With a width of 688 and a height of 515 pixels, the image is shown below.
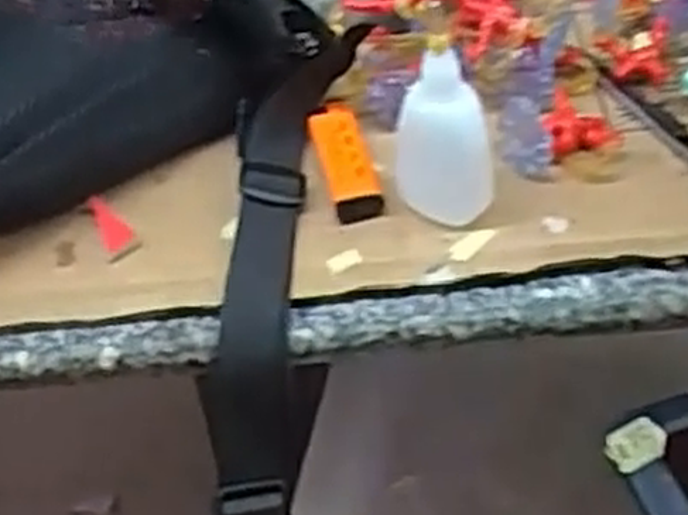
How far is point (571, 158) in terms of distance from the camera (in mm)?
512

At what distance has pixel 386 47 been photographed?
1.927ft

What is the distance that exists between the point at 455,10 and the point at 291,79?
10.6 cm

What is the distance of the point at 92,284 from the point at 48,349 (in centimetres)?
3.4

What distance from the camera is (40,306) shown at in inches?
19.50

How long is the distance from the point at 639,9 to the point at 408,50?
12.5cm

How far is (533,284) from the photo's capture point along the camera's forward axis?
0.481 m

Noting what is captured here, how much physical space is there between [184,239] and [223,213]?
0.96 inches

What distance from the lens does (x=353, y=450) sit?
668 millimetres

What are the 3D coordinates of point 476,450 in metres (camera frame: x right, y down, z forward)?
(0.080, 0.116, 0.690)

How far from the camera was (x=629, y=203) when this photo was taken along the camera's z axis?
1.626 feet

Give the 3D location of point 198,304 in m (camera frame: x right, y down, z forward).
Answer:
(-0.063, 0.020, 0.489)

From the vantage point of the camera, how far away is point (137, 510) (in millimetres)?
1336

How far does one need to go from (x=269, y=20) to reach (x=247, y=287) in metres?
0.138

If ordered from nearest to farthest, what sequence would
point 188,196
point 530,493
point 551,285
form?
1. point 551,285
2. point 188,196
3. point 530,493

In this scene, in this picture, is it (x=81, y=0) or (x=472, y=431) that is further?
(x=472, y=431)

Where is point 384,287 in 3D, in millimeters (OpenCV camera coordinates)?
(18, 12, 484)

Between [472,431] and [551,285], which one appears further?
[472,431]

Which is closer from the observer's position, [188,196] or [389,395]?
[188,196]

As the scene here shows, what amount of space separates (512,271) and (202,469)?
2.991 ft

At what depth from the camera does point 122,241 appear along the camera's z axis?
0.508 metres

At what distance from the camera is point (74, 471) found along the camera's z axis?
1308mm

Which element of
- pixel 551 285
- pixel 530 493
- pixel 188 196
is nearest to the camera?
pixel 551 285
